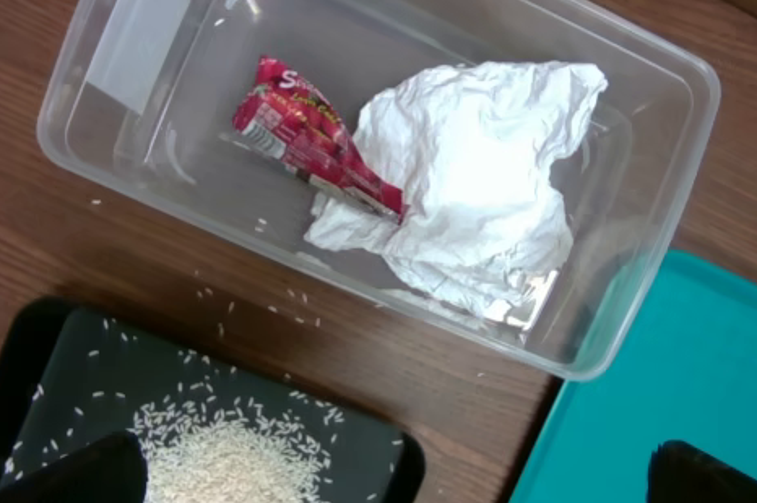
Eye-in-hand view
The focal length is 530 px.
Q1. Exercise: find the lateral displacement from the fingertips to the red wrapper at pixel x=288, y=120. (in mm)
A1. 74 left

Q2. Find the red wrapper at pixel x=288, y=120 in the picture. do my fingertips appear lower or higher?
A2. lower

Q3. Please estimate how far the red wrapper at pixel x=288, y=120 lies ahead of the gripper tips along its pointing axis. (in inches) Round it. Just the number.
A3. 11

